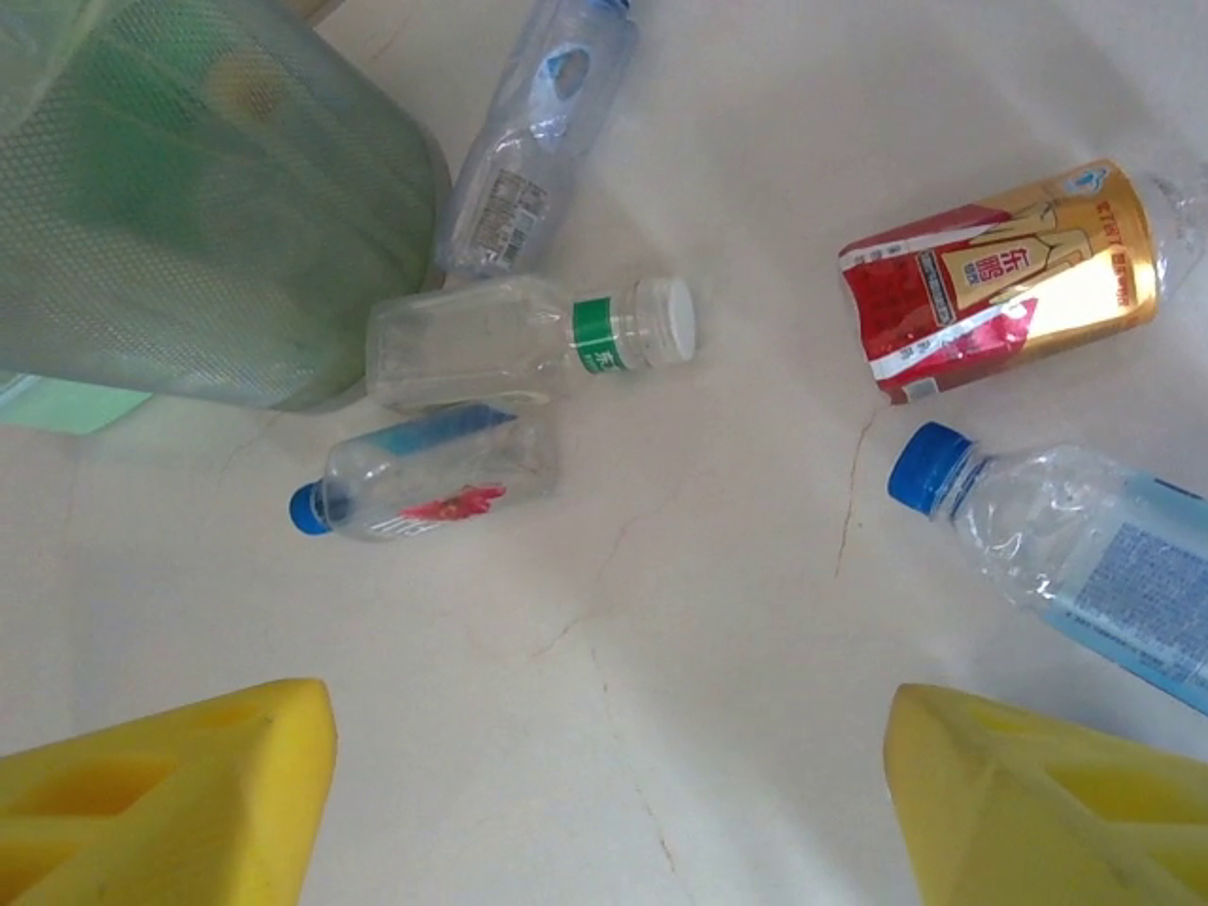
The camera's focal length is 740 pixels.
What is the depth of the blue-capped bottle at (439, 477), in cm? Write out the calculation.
Real size ~ 5.6 cm
Opposite edges: (421, 415), (453, 522)
Size in pixels = sqrt((453 - 421)**2 + (522 - 415)**2) = 112 px
Depth = focal length * real size / size in pixels = 740 * 5.6 / 112 = 37.0 cm
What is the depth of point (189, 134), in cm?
29.5
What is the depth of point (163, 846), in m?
0.060
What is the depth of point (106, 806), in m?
0.073
